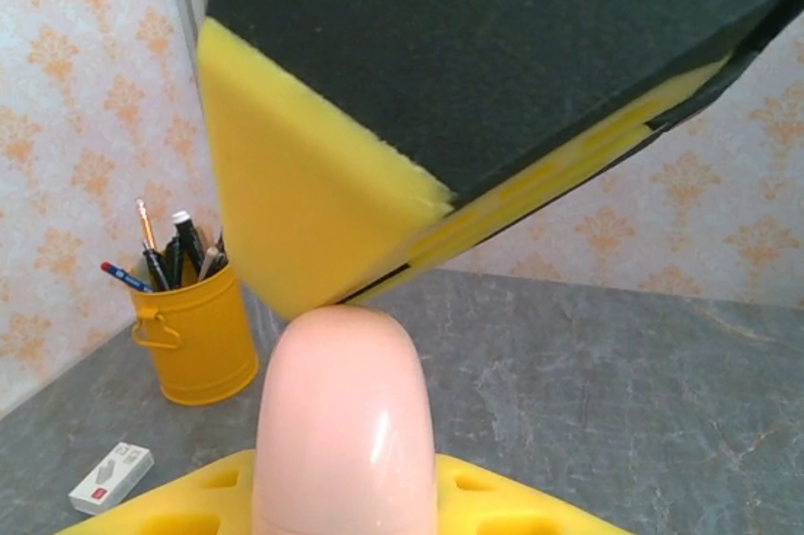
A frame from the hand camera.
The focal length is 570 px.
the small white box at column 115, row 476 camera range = 41.5 cm
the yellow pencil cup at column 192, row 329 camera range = 46.2 cm
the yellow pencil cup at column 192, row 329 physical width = 8.5 cm
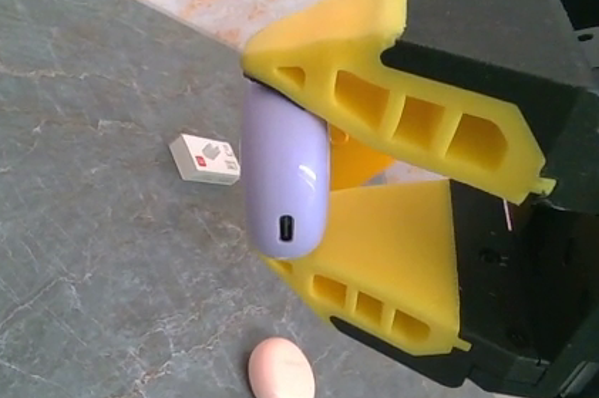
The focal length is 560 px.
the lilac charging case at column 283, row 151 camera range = 11.9 cm
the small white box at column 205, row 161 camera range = 39.6 cm
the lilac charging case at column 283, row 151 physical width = 1.9 cm
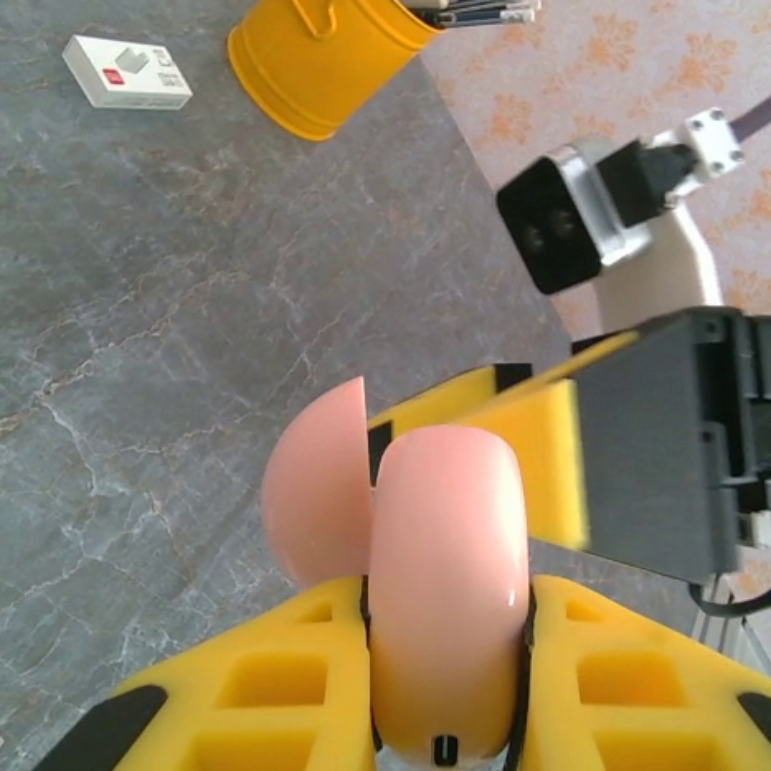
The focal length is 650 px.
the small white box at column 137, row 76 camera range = 32.9 cm
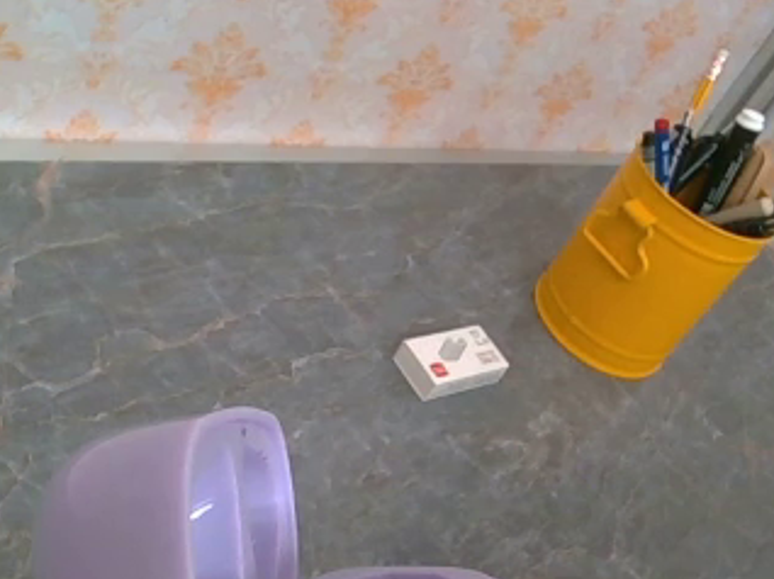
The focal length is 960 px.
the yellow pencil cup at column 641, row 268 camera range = 51.0 cm
